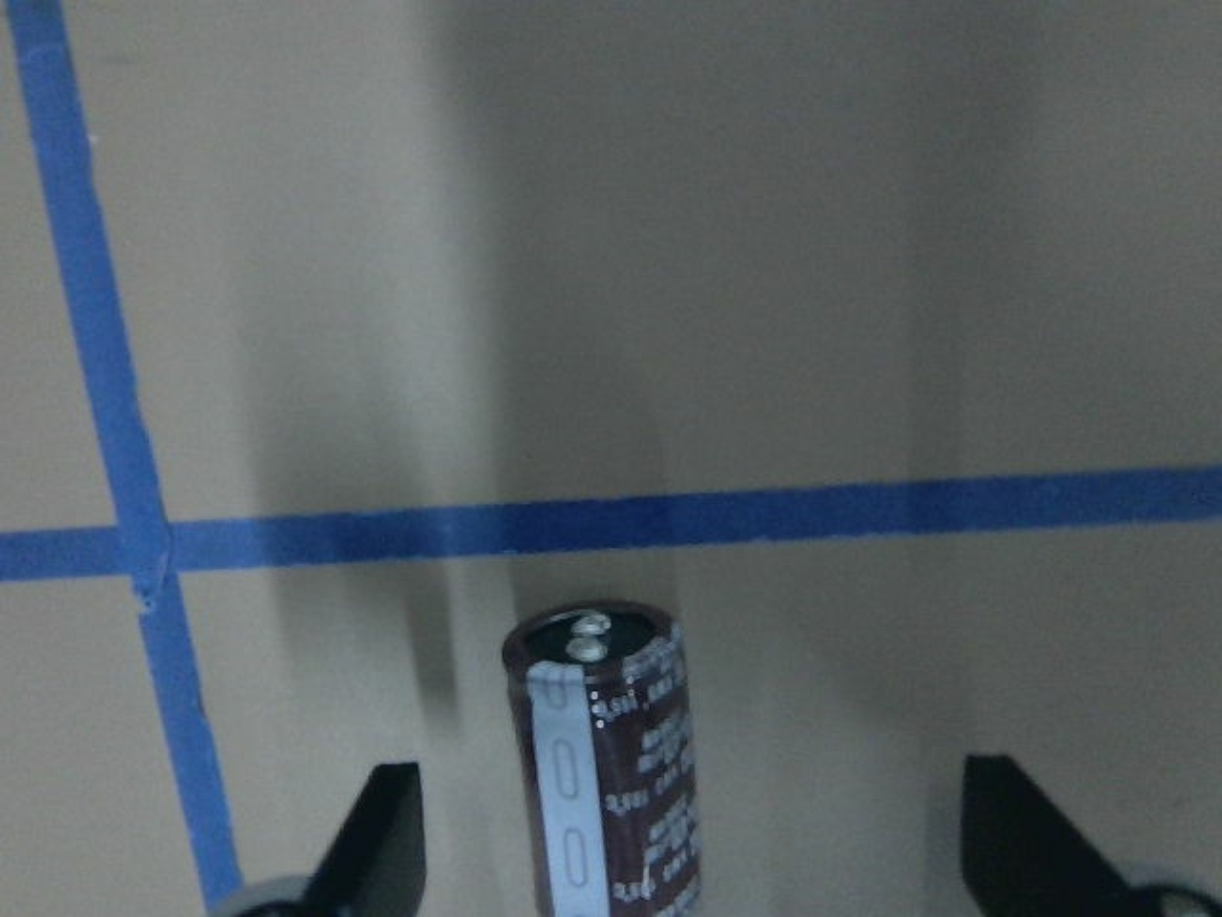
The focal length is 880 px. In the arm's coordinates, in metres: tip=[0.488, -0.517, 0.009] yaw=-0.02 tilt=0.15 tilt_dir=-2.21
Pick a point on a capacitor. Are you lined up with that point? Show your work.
Capacitor: pixel (596, 669)
Spot straight below the gripper: (684, 778)
Offset right in the image ~ -0.014 m
Offset up in the image ~ 0.031 m
Image right, in the arm's axes = (cos(yaw), sin(yaw)) = (cos(-0.02), sin(-0.02)) = (1.000, -0.020)
Image up, in the arm's axes = (-sin(yaw), cos(yaw)) = (0.020, 1.000)
Move = offset right * image right + offset up * image up = -0.014 * (1.000, -0.020) + 0.031 * (0.020, 1.000) = (-0.013, 0.031) m
New position = tip + move = (0.488, -0.517) + (-0.013, 0.031) = (0.475, -0.486) m
Length of the move = sqrt((-0.013)**2 + 0.031**2) = 0.034 m
Lined up (within 0.02 m)? 0.034 >= 0.02, so no
